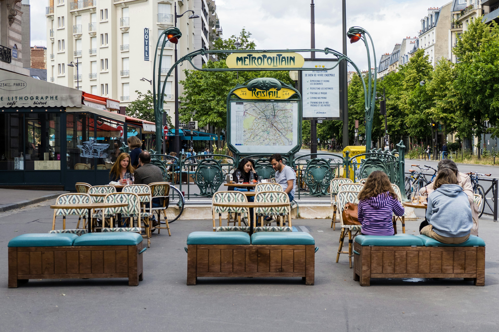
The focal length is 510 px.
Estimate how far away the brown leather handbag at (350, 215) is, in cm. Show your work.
Opposite edges: (350, 202), (350, 225)
Real size ≈ 31.0 cm
Size in pixels = 225 - 202 = 23 px
Distance = focal length × real size / size in pixels = 510 × 31.0 / 23 = 687.4 cm
